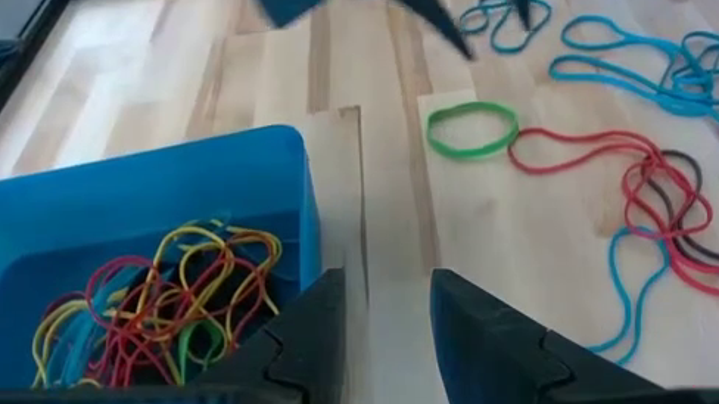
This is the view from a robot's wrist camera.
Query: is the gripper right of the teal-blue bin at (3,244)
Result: Yes
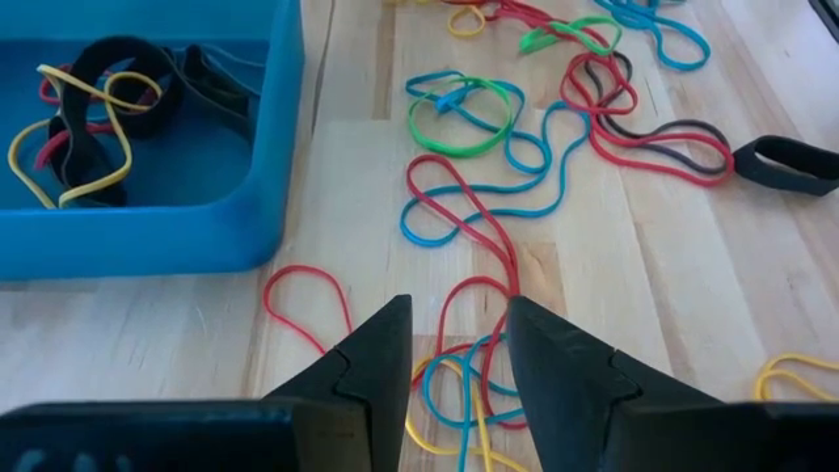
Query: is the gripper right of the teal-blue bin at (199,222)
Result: Yes
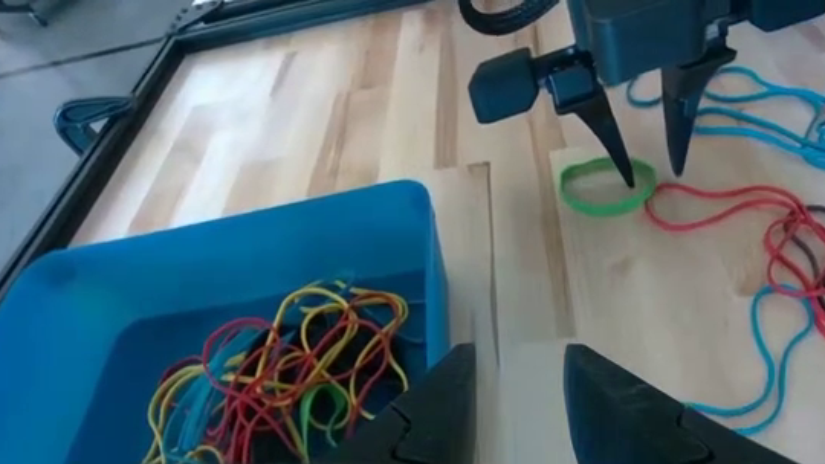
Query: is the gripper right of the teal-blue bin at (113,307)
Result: Yes
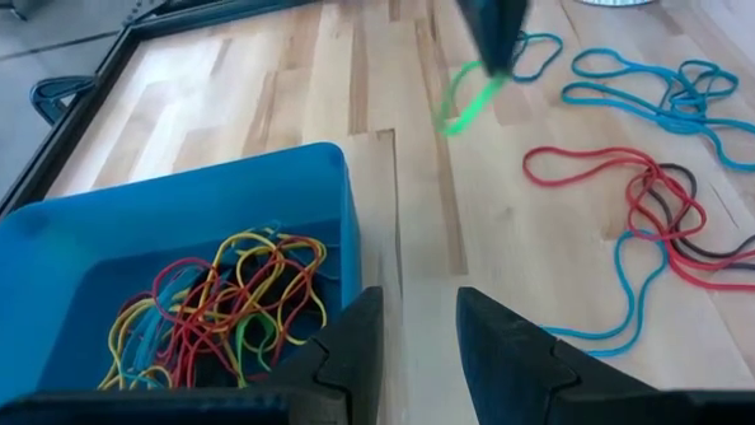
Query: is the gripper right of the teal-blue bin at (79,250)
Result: Yes
